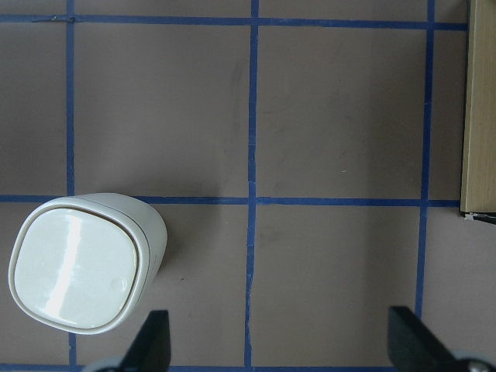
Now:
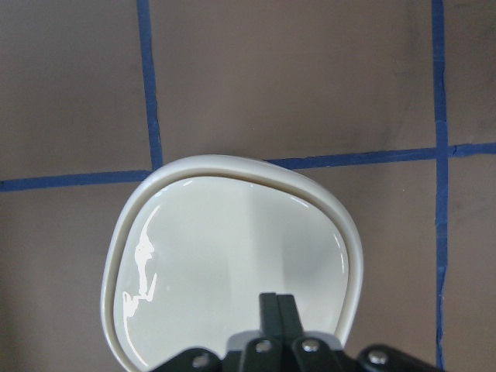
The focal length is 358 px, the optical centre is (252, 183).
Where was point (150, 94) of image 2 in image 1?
[69, 149]
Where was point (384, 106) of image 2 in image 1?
[217, 169]
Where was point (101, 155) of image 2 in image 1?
[34, 184]
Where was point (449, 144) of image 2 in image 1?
[257, 196]
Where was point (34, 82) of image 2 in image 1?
out of view
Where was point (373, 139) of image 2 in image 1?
[209, 189]
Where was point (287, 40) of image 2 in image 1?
[158, 123]
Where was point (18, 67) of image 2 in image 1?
out of view
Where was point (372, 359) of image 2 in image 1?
on the gripper
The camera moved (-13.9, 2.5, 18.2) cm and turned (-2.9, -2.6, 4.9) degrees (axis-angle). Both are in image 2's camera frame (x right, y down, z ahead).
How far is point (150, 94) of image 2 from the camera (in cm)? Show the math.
In image 1: (69, 149)
Lens distortion: small
With the camera's turn undone = (69, 149) rotated by (2.9, 2.6, -4.9) degrees = (85, 146)
Parallax in x = 85 − 150 = -65 px
Pixels from centre = 85 − 252 = -167 px
Depth = (focal length × move right − pixels from centre × move ahead) ÷ parallax = (358 × (-13.9) − (-167) × 18.2) ÷ (-65) = (-4976.2 − (-3039.4)) ÷ (-65) = -1936.8 ÷ (-65) = 29.8 cm
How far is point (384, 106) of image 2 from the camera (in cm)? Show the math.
In image 1: (217, 169)
Lens distortion: small
With the camera's turn undone = (217, 169) rotated by (2.9, 2.6, -4.9) degrees = (231, 153)
Parallax in x = 231 − 384 = -153 px
Pixels from centre = 231 − 252 = -21 px
Depth = (focal length × move right − pixels from centre × move ahead) ÷ parallax = (358 × (-13.9) − (-21) × 18.2) ÷ (-153) = (-4976.2 − (-382.2)) ÷ (-153) = -4594 ÷ (-153) = 30.0 cm
